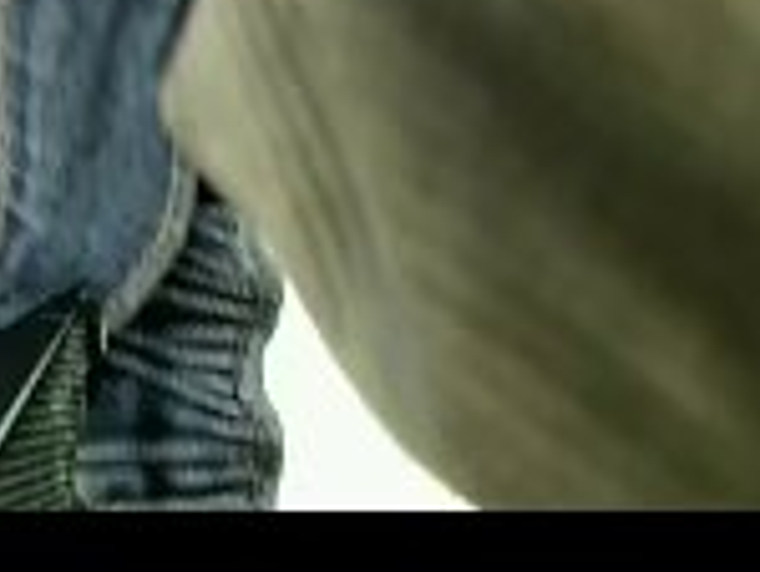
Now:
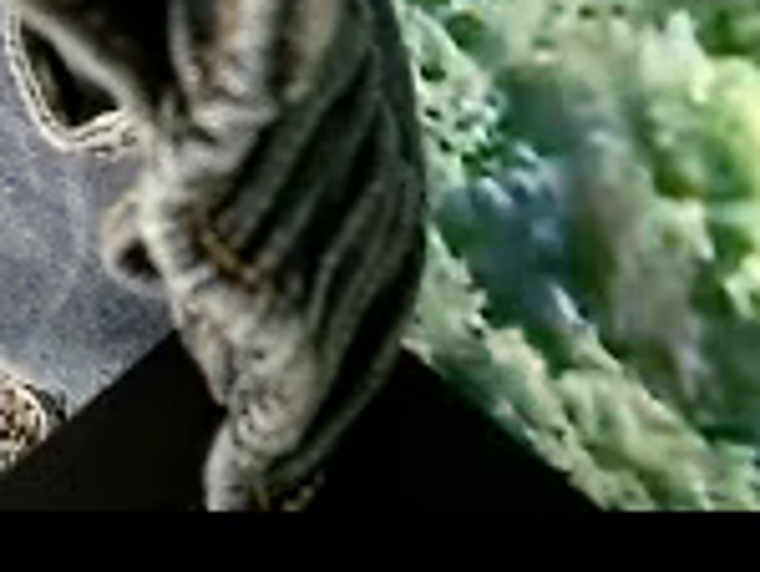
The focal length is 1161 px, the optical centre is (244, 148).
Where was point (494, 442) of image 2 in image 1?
on the gripper
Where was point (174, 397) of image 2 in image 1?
on the gripper
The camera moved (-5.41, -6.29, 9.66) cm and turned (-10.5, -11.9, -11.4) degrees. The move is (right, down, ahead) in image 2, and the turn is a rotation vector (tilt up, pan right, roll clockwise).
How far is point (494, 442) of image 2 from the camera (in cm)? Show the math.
In image 1: it moves with the camera, so can't triangulate
Depth by eye ≈ 11.4 cm
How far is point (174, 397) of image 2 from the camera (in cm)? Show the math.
In image 1: it moves with the camera, so can't triangulate
Depth by eye ≈ 12.1 cm
